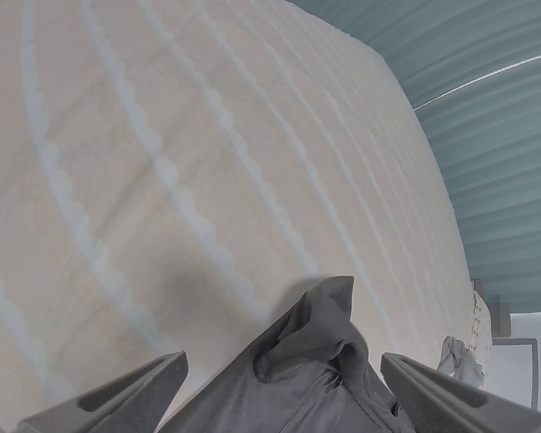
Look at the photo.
the spot at (189, 230) distance from lens (centimetres): 16.0
camera distance the spot at (302, 139) minus the spot at (302, 236) (centimetres): 4.7
the spot at (421, 286) distance to camera (centimetres): 38.4
dist the spot at (461, 327) to the spot at (437, 229) (centimetres): 49.6
depth at the spot at (169, 330) (centimetres): 12.8
the spot at (437, 229) depth (from camera) (centimetres): 56.8
the spot at (461, 327) depth from viewpoint (centimetres): 60.6
